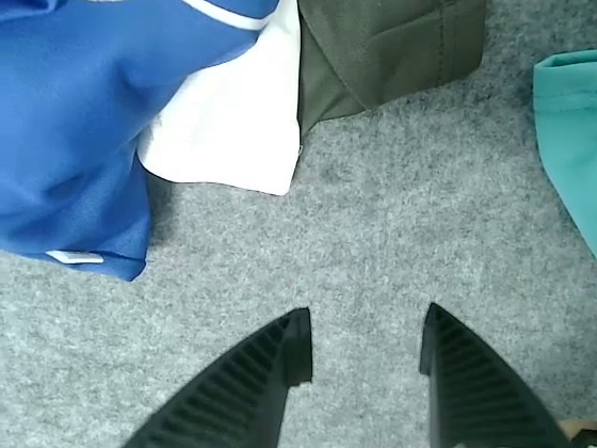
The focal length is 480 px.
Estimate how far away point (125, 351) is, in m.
0.220
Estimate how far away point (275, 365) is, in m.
0.109
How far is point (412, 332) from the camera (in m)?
0.223
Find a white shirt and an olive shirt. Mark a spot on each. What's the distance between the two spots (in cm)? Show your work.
White shirt: at (229, 122), depth ≈ 17.0 cm
Olive shirt: at (390, 34), depth ≈ 16.8 cm
Difference in the image plane ≈ 6.4 cm
Depth difference = 17.0 − 16.8 = 0.2 cm
Distance = √(difference in the image plane² + depth difference²) = √(6.4² + 0.2²) = 6.4 cm
